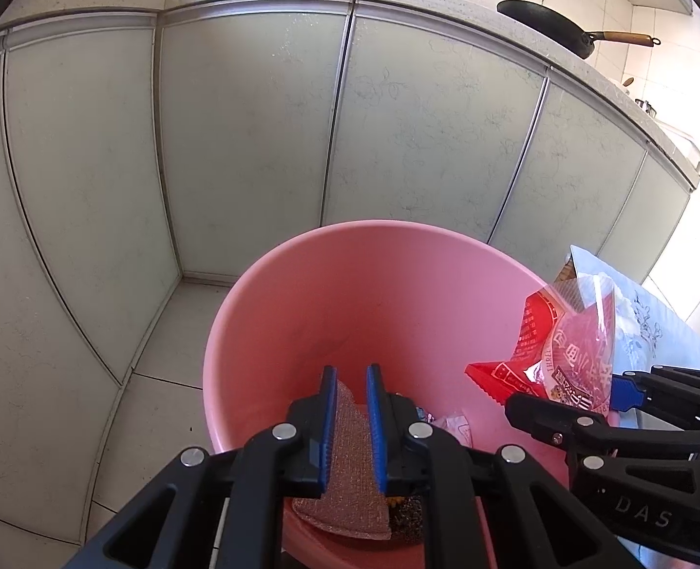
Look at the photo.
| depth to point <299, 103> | 47.6 cm |
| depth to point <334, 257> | 20.1 cm |
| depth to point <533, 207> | 59.6 cm |
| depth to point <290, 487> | 6.2 cm |
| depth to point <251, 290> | 14.4 cm |
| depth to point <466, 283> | 22.0 cm |
